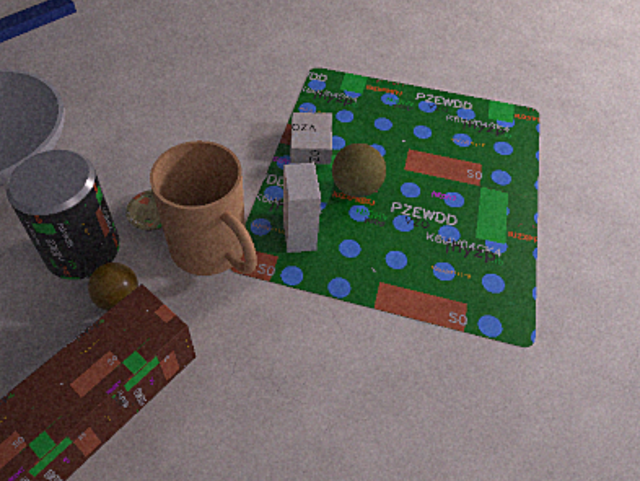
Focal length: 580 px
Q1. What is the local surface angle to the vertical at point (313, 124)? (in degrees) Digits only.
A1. 90

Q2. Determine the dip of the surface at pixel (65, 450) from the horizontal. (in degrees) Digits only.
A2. 90

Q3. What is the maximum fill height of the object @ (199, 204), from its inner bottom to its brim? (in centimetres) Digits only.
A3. 9.8

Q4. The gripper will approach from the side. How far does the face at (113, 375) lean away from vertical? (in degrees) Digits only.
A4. 90

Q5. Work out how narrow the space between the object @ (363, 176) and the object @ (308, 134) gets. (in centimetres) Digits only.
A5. 1.5

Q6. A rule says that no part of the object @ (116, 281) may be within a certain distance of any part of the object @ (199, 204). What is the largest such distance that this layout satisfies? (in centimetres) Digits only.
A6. 4.0

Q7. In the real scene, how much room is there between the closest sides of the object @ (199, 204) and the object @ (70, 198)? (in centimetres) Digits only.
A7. 4.7

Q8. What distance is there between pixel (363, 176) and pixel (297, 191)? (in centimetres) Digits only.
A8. 9.4

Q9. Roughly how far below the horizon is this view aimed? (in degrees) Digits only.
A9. 55

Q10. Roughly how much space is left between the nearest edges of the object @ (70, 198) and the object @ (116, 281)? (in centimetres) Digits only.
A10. 1.2

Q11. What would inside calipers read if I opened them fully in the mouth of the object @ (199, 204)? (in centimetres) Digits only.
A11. 7.4

